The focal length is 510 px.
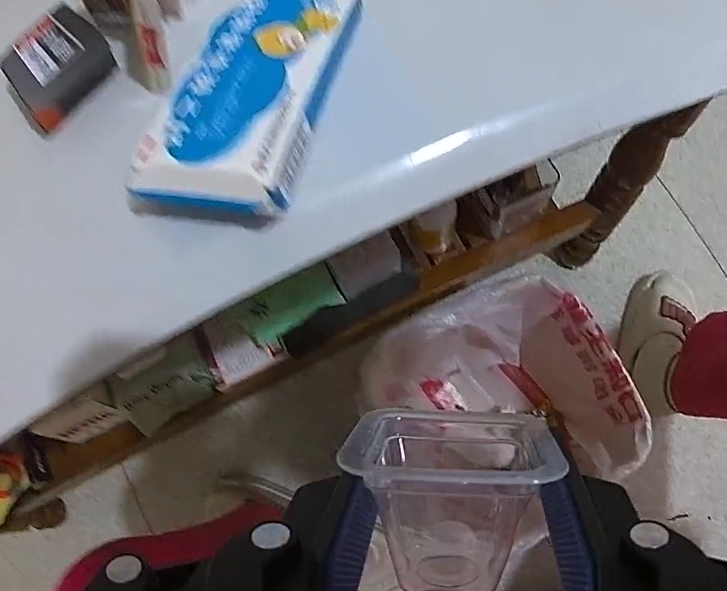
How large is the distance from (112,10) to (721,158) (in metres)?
0.965

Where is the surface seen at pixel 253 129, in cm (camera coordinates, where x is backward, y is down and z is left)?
(-17.0, -5.8, 4.1)

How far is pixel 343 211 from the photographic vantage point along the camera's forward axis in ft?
0.607

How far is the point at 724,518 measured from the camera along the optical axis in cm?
55.2

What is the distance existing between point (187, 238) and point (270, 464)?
53.7 cm

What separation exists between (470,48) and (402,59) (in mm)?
31

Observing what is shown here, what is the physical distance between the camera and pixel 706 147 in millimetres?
753

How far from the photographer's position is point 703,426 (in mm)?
601

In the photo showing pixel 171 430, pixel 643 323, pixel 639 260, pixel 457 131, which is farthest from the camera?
pixel 639 260

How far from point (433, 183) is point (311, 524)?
0.451 feet

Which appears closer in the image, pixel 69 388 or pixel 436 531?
pixel 436 531

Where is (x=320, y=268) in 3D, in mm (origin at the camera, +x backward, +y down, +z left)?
(-489, -26, 42)

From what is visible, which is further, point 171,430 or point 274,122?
point 171,430

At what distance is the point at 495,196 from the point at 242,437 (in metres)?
0.463

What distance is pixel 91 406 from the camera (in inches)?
17.34

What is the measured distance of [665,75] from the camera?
0.636ft

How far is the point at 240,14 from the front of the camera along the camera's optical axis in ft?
0.637

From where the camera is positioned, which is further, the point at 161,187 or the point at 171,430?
the point at 171,430

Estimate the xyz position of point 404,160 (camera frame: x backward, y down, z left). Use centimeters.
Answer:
(-18.7, -5.2, -1.5)

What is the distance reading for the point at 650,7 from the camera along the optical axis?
20.8 cm

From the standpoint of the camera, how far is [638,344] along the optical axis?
0.605 meters

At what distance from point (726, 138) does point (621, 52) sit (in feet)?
2.705

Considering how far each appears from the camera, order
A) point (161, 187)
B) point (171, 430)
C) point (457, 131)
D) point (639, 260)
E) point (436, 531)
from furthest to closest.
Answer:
point (639, 260)
point (171, 430)
point (457, 131)
point (161, 187)
point (436, 531)
